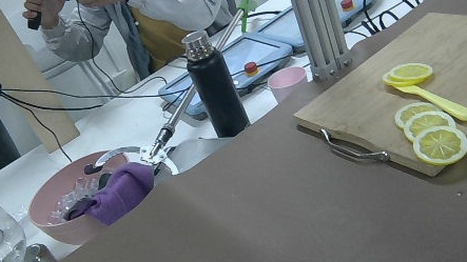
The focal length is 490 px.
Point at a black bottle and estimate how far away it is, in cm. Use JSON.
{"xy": [208, 68], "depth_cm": 87.7}
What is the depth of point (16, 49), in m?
1.15
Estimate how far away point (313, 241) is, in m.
0.55
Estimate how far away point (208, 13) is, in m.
1.41
